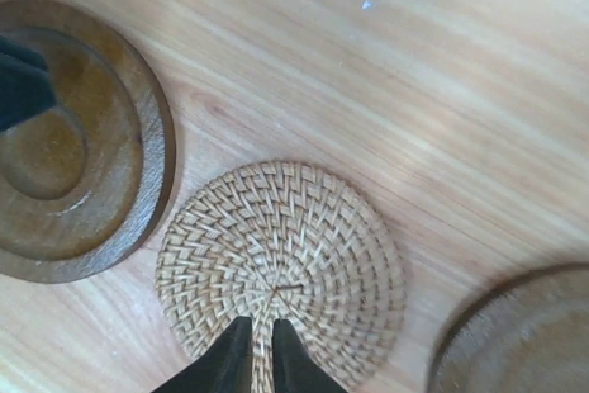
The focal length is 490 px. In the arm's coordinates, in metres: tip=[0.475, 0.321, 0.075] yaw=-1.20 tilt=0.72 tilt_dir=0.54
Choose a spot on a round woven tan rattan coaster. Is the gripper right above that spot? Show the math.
Round woven tan rattan coaster: at (280, 270)
Going straight down, the gripper lands at: (283, 297)
Gap right in the image ≈ -0.001 m
Gap up in the image ≈ 0.011 m
Image right, in the arm's axes = (cos(yaw), sin(yaw)) = (cos(-1.20), sin(-1.20)) = (0.362, -0.932)
Image up, in the arm's axes = (-sin(yaw), cos(yaw)) = (0.932, 0.362)
Move = gap right × image right + gap up × image up = -0.001 × (0.362, -0.932) + 0.011 × (0.932, 0.362) = (0.010, 0.005) m
Goal = tip + move = (0.475, 0.321) + (0.010, 0.005) = (0.485, 0.326) m
Length of the move = √(0.010² + 0.005²) = 0.011 m
Lined up (within 0.02 m)? 0.011 < 0.02, so yes
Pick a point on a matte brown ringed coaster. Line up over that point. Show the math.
Matte brown ringed coaster: at (571, 372)
Going straight down, the gripper lands at: (283, 297)
Gap right in the image ≈ 0.108 m
Gap up in the image ≈ -0.023 m
Image right, in the arm's axes = (cos(yaw), sin(yaw)) = (cos(-1.20), sin(-1.20)) = (0.362, -0.932)
Image up, in the arm's axes = (-sin(yaw), cos(yaw)) = (0.932, 0.362)
Move = gap right × image right + gap up × image up = 0.108 × (0.362, -0.932) + (-0.023) × (0.932, 0.362) = (0.018, -0.109) m
Goal = tip + move = (0.475, 0.321) + (0.018, -0.109) = (0.493, 0.212) m
Length of the move = √(0.018² + (-0.109)²) = 0.110 m
Lined up before the move (within 0.02 m)? 0.110 ≥ 0.02, so no
